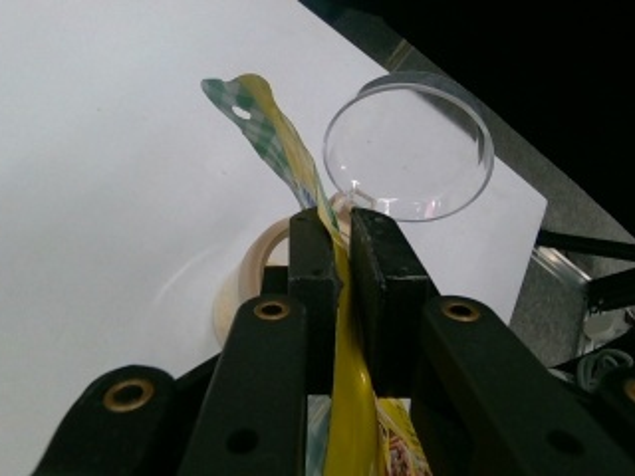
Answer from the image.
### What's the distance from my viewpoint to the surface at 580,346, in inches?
54.0 in

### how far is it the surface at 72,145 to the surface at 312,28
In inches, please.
10.2 in

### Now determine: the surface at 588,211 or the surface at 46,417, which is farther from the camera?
the surface at 588,211

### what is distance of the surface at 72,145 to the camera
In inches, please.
11.6 in

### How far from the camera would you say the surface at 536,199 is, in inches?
18.2 in

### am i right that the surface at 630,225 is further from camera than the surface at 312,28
yes

